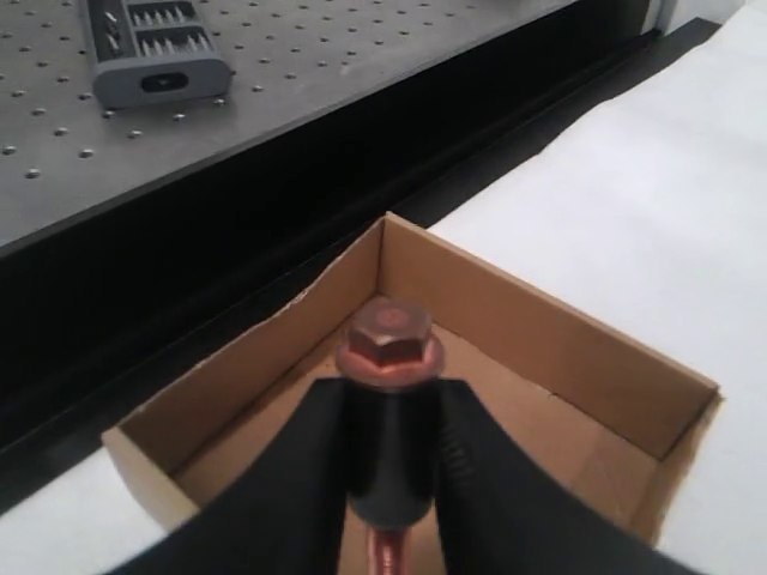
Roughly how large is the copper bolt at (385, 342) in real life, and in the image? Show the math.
True size ≈ 1.8 cm
Endpoints: (347, 336), (443, 353)
Size in pixels = sqrt((443 - 347)^2 + (353 - 336)^2) = 97 px
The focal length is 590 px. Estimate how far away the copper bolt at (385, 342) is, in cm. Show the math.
Depth = focal length * true size / size in pixels = 590 * 1.8 / 97 = 10.9 cm
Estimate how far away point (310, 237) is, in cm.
33.5
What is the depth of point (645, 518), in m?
0.20
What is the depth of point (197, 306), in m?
0.29
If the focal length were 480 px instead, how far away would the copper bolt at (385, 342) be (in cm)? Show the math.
Depth = focal length * true size / size in pixels = 480 * 1.8 / 97 = 8.9 cm
